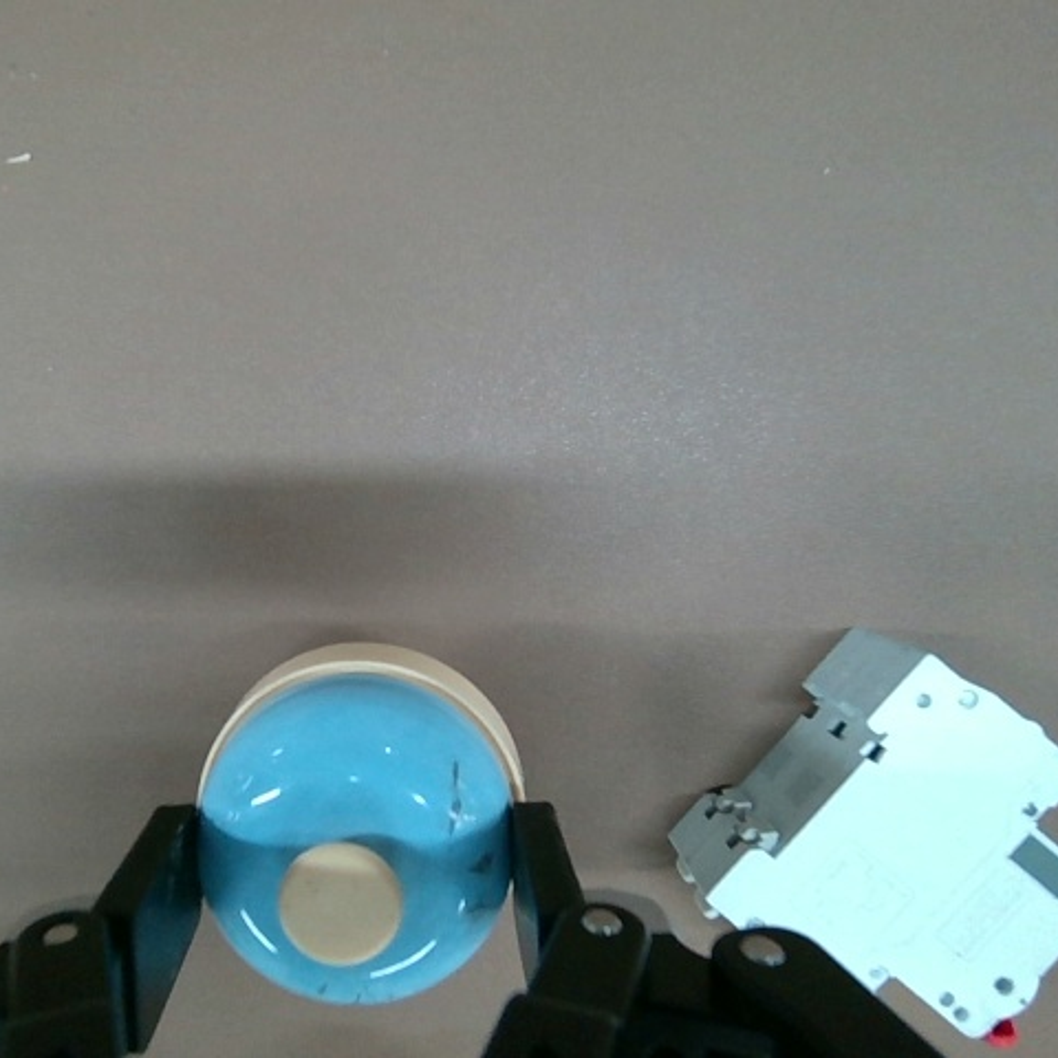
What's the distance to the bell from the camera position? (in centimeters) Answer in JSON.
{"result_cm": 13.3}

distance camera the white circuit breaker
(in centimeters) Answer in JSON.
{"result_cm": 18.3}

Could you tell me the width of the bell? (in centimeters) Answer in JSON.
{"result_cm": 5.3}

